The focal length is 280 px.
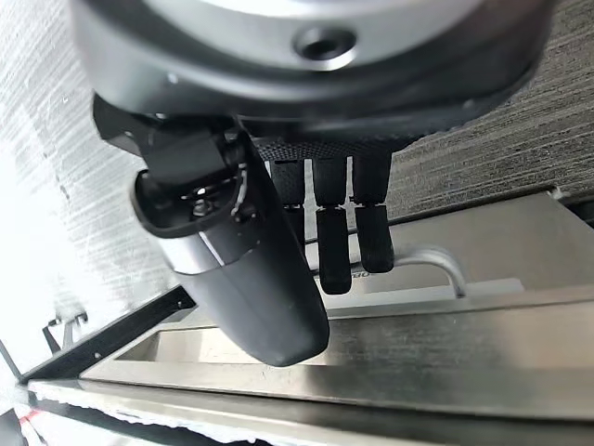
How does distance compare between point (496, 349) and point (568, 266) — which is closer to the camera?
point (496, 349)

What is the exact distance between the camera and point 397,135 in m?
0.065

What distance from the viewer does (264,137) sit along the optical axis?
0.066 m

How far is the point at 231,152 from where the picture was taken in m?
0.062

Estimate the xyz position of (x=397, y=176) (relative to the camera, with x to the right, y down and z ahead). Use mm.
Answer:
(213, -117, 581)

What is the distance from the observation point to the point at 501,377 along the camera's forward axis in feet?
0.248

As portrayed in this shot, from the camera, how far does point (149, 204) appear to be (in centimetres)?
6.3

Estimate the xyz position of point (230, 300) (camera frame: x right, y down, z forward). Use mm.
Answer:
(-16, 17, 69)

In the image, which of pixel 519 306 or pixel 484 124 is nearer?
pixel 519 306

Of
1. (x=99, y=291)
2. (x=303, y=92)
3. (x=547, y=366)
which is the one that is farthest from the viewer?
(x=99, y=291)

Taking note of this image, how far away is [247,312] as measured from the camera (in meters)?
0.071

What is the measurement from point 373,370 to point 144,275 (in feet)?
3.947

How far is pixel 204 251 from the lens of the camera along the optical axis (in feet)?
0.200

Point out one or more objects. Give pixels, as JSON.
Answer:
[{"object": "steel dishwasher door", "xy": [445, 344]}]

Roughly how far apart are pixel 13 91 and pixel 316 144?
1489 millimetres

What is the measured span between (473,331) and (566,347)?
0.079 ft

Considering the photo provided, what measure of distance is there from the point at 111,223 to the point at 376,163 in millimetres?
1200

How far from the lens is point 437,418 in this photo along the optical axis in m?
0.071
